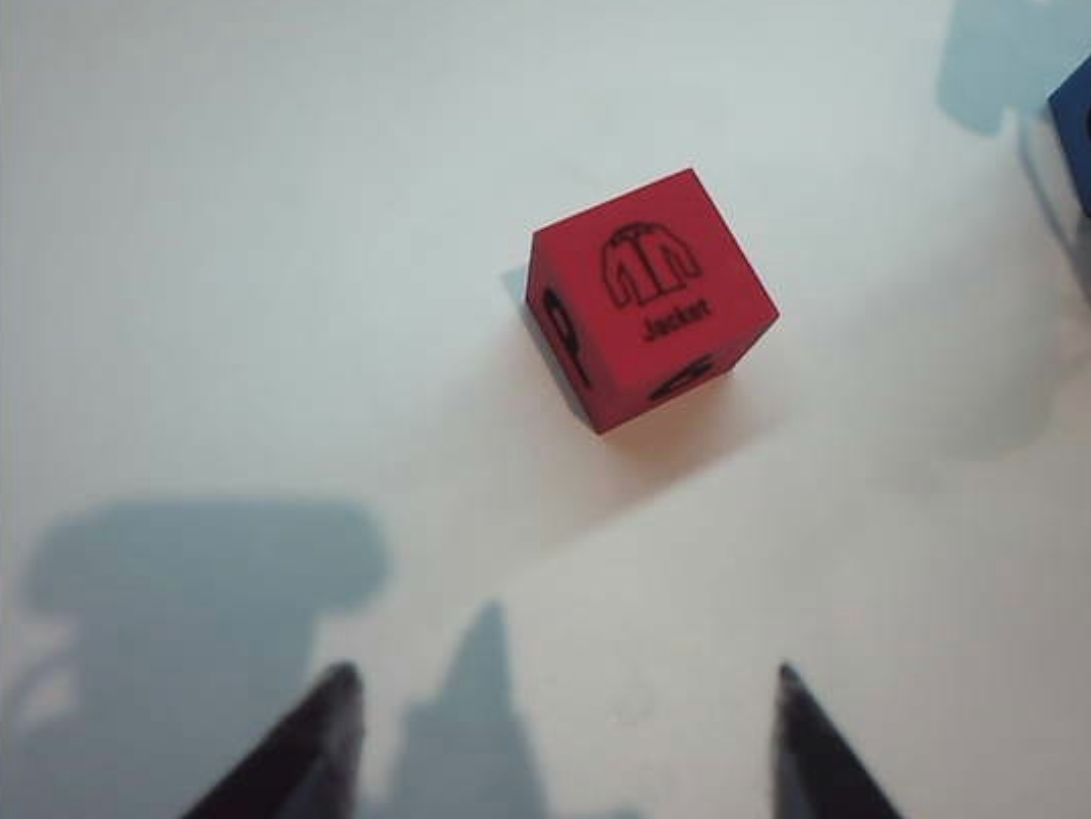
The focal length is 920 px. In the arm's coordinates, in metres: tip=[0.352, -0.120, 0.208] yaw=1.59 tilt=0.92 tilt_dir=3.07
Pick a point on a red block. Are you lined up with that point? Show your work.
Red block: pixel (649, 301)
Spot straight below the gripper: (535, 721)
Offset right in the picture ≈ 0.021 m
Offset up in the picture ≈ 0.105 m
Picture right, in the arm's axes = (cos(yaw), sin(yaw)) = (cos(1.59), sin(1.59)) = (-0.019, 1.000)
Picture up, in the arm's axes = (-sin(yaw), cos(yaw)) = (-1.000, -0.019)
Move = offset right × picture right + offset up × picture up = 0.021 × (-0.019, 1.000) + 0.105 × (-1.000, -0.019) = (-0.105, 0.019) m
Goal = tip + move = (0.352, -0.120) + (-0.105, 0.019) = (0.247, -0.101) m
Distance to move = √((-0.105)² + 0.019²) = 0.107 m
Lined up (within 0.02 m)? 0.107 ≥ 0.02, so no
